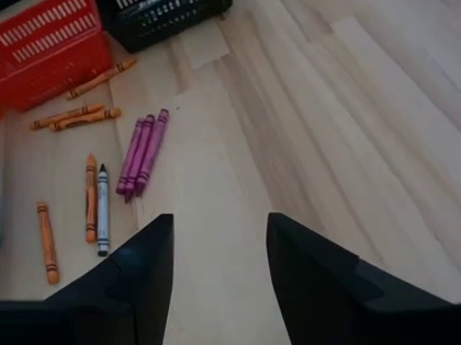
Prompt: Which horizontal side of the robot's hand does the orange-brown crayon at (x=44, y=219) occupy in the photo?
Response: left

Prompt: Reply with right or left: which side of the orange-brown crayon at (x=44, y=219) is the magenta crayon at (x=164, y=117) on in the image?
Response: right

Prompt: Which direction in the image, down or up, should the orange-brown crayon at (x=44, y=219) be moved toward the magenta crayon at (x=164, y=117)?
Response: up

